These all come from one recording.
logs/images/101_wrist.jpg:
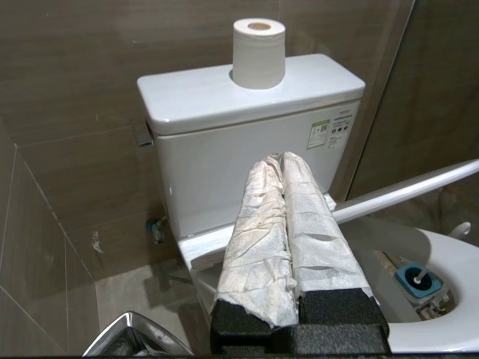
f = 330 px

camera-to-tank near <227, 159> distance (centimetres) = 61
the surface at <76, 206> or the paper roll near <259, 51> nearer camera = paper roll near <259, 51>
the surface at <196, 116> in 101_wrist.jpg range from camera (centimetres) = 52
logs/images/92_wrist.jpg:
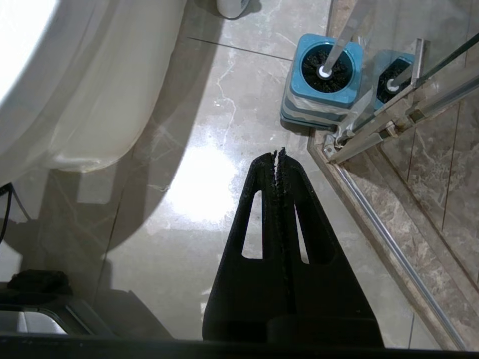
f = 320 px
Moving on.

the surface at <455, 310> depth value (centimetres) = 52
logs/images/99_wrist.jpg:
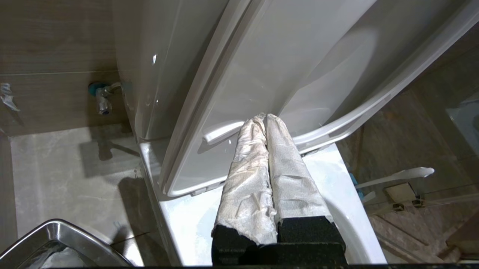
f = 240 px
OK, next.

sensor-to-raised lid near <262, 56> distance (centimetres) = 17
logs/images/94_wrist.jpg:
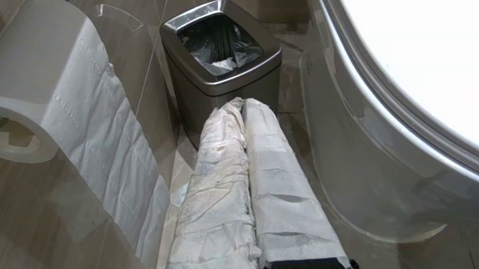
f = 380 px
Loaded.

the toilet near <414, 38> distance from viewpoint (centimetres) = 46
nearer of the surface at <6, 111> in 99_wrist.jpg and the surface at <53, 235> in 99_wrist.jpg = surface at <53, 235> in 99_wrist.jpg
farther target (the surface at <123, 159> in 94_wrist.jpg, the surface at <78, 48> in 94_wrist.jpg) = surface at <123, 159> in 94_wrist.jpg
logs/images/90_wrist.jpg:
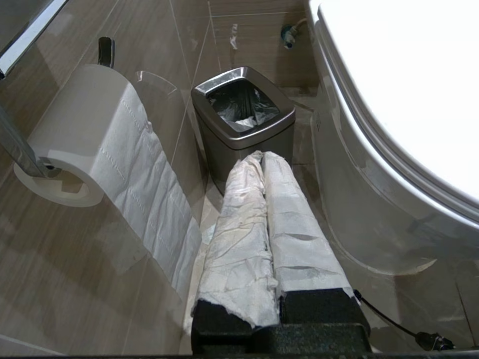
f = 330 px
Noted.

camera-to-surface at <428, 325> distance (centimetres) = 68
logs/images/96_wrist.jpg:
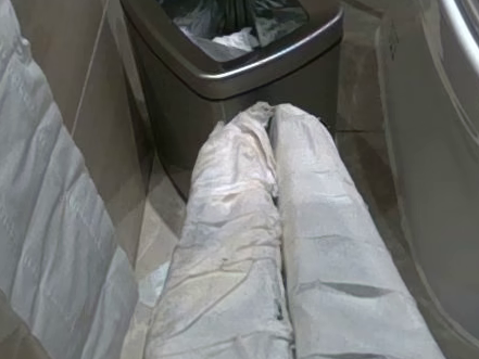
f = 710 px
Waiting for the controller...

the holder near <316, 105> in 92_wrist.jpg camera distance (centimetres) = 49
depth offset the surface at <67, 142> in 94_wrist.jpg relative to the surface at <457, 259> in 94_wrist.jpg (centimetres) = -50
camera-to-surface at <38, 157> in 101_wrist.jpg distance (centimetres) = 73
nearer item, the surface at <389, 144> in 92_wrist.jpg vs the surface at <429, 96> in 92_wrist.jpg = surface at <429, 96> in 92_wrist.jpg
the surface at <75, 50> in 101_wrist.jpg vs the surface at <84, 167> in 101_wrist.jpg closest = surface at <75, 50> in 101_wrist.jpg
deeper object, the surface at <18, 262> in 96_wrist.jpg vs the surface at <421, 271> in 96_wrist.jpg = surface at <421, 271> in 96_wrist.jpg
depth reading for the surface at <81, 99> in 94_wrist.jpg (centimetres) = 25
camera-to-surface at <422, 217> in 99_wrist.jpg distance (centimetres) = 110
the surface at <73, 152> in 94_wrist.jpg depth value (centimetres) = 24
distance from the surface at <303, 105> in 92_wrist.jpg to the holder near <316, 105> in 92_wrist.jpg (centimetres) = 2
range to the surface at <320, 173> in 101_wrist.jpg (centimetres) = 76
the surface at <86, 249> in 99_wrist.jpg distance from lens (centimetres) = 41
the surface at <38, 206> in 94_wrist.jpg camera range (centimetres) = 35
